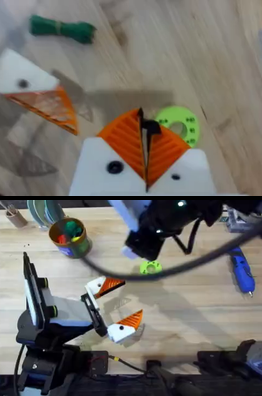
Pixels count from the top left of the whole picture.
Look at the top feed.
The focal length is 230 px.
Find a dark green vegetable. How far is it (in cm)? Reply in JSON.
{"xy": [61, 28], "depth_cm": 35.9}
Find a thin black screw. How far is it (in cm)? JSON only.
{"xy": [150, 128], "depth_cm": 18.0}
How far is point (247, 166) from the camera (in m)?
0.462
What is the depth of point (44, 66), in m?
0.381
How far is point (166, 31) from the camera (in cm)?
41.2
